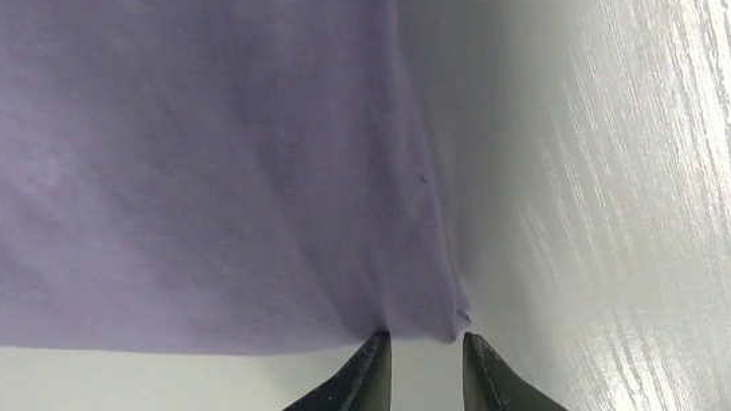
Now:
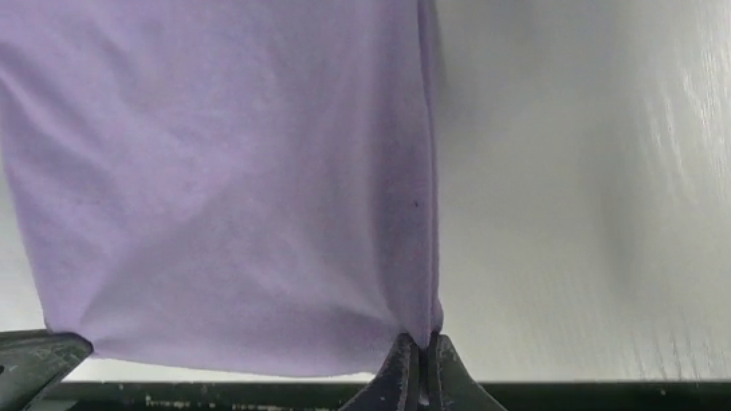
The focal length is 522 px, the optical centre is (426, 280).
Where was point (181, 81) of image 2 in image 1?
out of view
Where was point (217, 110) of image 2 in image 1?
out of view
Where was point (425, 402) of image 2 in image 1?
on the gripper
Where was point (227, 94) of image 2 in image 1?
out of view
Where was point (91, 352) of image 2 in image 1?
out of view
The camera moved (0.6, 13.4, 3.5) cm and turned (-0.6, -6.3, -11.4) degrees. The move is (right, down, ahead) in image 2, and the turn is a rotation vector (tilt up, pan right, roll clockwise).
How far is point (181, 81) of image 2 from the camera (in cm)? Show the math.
Same point in image 1: out of view, so can't triangulate
Depth ~ 20.0 cm
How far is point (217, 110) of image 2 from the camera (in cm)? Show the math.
Same point in image 1: out of view, so can't triangulate
Depth ~ 20.0 cm
